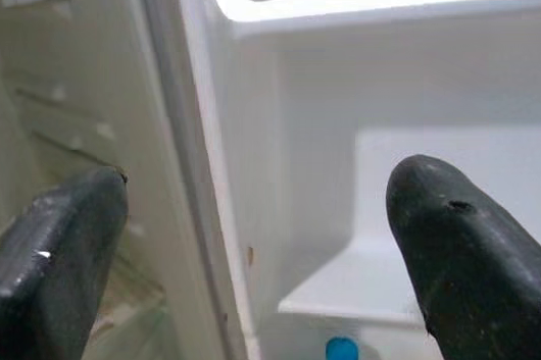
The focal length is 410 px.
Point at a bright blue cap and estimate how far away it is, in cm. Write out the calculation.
Pixel: (342, 352)
Edge pixels: (326, 354), (358, 354)
Span in pixels = 358 − 326 = 32 px
True span ≈ 3.0 cm
Distance = focal length × true span ÷ span in pixels = 410 × 3.0 ÷ 32 = 38.4 cm
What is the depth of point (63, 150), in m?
0.56
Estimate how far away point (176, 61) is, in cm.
32.5
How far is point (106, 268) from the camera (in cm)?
9.0
